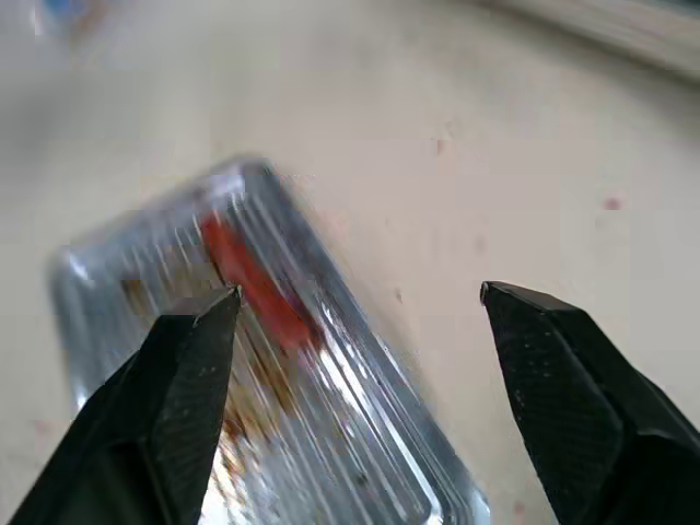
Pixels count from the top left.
From the camera, how far is the sausage @ column 258, row 284 (centimetres)? Reply in plain English. The z-distance from the camera to the sausage @ column 258, row 284 is 20.5cm.
Depth estimate for the surface at column 345, row 378, please. In centimetres, please. Reply in plain English. Seen from the camera, the surface at column 345, row 378 lies at a depth of 17.9cm.
How far is the surface at column 380, row 54 from me, looking through this camera (centimetres)? Reply in plain English. The surface at column 380, row 54 is at a depth of 27.6cm.
Does the surface at column 502, row 334 appear closer to the camera than the surface at column 451, row 459 in this picture? Write 1 for yes and 0 for no. 1
For this image, is the surface at column 406, row 292 less than 14cm away from the camera? Write 1 for yes and 0 for no. 0
